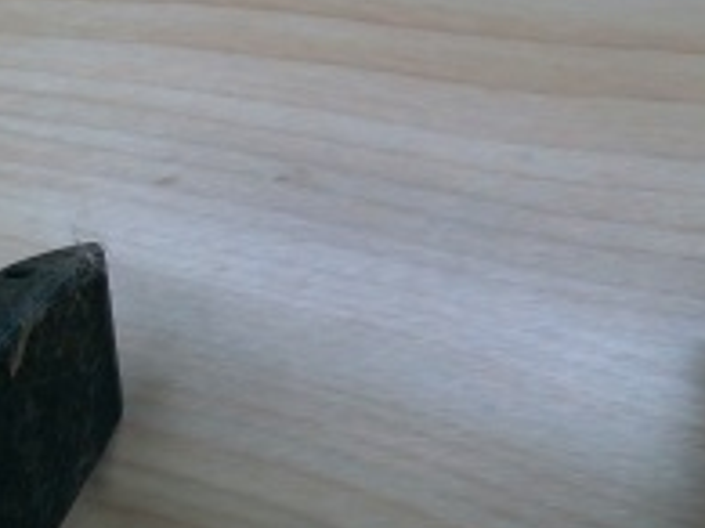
real distance pixel (533,30) to pixel (48,233): 8 centimeters
est. distance pixel (446,160) to pixel (594,403): 4 centimeters
distance camera to pixel (609,345): 10 centimeters
camera-to-pixel (323,12) distance: 13 centimeters
pixel (446,160) camera range: 12 centimeters
farther target (pixel (533,30), pixel (507,410)): Pixel (533,30)
pixel (48,233) range from camera: 11 centimeters
point-to-point distance pixel (323,12)–pixel (609,345): 7 centimeters
